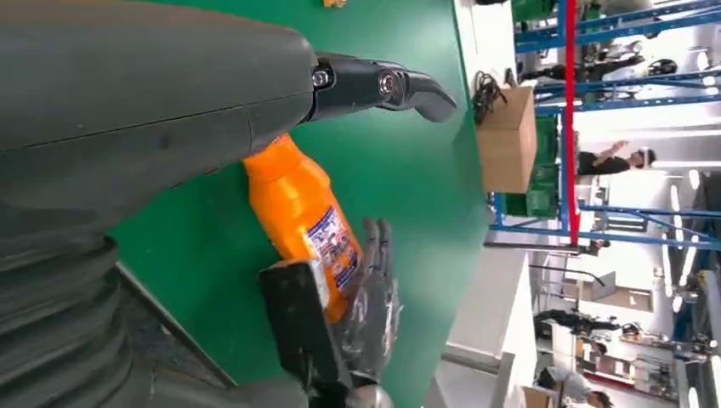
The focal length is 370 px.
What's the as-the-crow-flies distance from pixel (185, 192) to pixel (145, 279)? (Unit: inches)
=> Roughly 3 inches in a straight line.
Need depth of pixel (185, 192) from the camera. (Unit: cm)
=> It's 28 centimetres away.
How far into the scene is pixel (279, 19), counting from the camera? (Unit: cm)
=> 37 centimetres.
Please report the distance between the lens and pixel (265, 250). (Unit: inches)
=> It's 14 inches away.
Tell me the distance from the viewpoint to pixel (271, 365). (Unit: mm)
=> The depth is 347 millimetres.
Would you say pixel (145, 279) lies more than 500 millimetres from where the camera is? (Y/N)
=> N
